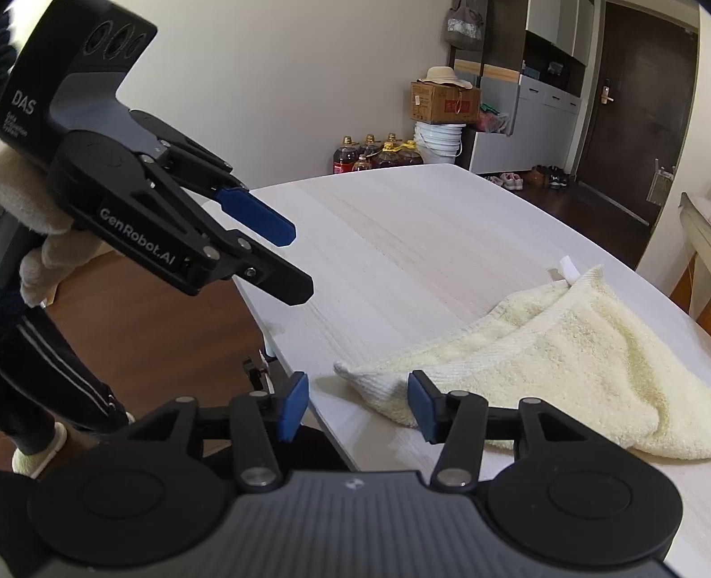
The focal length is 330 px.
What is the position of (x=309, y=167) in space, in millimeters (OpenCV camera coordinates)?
(-253, -671, 1752)

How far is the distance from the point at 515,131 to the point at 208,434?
8.258ft

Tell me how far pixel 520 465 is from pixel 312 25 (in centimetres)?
181.3

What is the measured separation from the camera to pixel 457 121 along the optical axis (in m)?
1.745

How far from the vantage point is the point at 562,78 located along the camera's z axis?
84.00 inches

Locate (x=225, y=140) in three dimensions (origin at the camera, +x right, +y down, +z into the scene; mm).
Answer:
(-635, -734, 1431)

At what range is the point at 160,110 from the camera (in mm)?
1168

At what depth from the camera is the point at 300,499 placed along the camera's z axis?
4.9cm

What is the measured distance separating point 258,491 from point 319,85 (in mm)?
1808

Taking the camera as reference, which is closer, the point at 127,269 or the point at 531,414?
the point at 531,414

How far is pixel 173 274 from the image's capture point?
11.4 centimetres

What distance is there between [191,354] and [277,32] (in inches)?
57.14

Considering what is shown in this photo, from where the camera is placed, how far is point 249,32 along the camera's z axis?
44.75 inches

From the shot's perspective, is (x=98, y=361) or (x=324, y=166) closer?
(x=98, y=361)

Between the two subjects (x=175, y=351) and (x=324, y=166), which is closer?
(x=175, y=351)

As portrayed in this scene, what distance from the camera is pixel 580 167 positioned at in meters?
2.555

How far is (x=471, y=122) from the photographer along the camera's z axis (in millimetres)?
1798

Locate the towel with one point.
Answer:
(556, 357)
